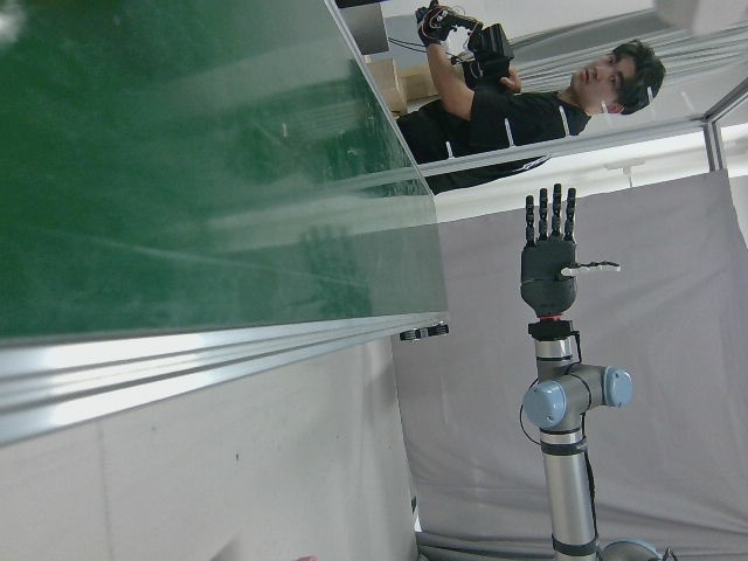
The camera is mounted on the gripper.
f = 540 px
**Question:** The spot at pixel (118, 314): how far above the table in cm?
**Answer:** 0.0 centimeters

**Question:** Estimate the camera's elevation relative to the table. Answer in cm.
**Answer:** 9.1 centimeters

